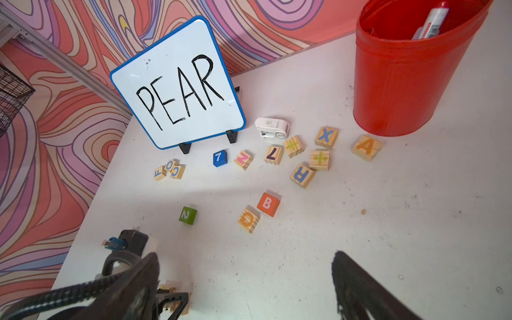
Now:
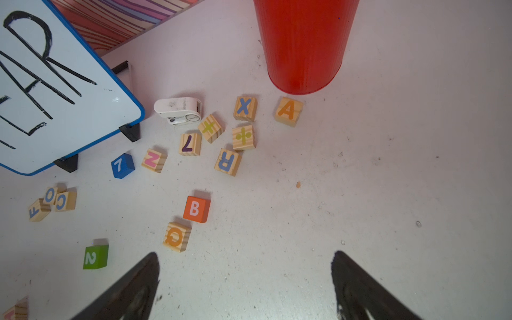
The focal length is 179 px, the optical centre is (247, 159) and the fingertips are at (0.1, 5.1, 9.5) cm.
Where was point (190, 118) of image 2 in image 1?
[278, 135]
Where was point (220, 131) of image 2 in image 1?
[300, 150]
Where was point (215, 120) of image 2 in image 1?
[298, 141]
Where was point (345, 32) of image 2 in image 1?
[436, 92]
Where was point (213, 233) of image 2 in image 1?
[276, 227]
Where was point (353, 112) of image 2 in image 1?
[437, 162]
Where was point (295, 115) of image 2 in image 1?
[373, 151]
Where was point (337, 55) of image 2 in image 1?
[427, 110]
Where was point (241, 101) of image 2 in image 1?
[324, 131]
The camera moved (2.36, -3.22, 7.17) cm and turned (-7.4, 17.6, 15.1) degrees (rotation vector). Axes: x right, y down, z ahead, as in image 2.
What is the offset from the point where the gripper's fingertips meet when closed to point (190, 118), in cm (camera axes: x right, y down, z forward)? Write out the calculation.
In image 1: (278, 135)
Lens distortion: small
Corrected for the turn = (278, 135) rotated by (7.4, -17.6, -15.1) degrees = (213, 111)
Shift in x = 213 − 190 = 23 px
Pixels from centre = 213 − 247 = -34 px
Depth = (focal length × move right − pixels from centre × move ahead) / shift = (179 × 2.36 − (-34) × 7.17) / 23 = (422.44 − (-243.78)) / 23 = 666.22 / 23 = 29.0 cm
Right of the camera ≈ -9.3 cm
Down from the camera ≈ -6.2 cm
Offset = (right, down, depth) − fingertips = (-9.3, -6.2, 29.0) − (0.1, 5.1, 9.5) = (-9.4, -11.3, 19.5) cm
Between the fingers? no
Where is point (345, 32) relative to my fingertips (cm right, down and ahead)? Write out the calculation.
In image 1: (436, 92)
Lens distortion: small, but non-square pixels can throw off triangulation
Depth by eye ≈ 19.4 cm
Right of the camera ≈ 10.6 cm
Down from the camera ≈ -12.9 cm
Offset = (right, down, depth) − fingertips = (10.6, -12.9, 19.4) − (0.1, 5.1, 9.5) = (10.5, -18.0, 9.9) cm
Between the fingers? no
